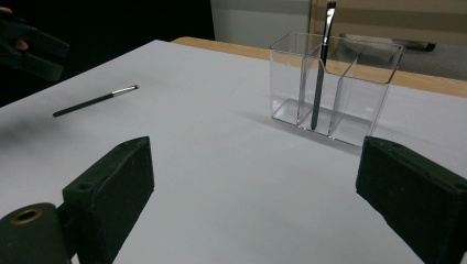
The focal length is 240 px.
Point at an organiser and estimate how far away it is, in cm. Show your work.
Pixel: (360, 101)
Endpoints: (271, 81), (385, 96)
Size in pixels = √((385 - 271)² + (96 - 81)²) = 115 px
True size ≈ 12.4 cm
Depth = focal length · true size / size in pixels = 240 · 12.4 / 115 = 25.9 cm
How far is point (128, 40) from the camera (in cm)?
140.7
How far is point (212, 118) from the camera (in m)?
0.354
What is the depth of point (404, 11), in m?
1.137
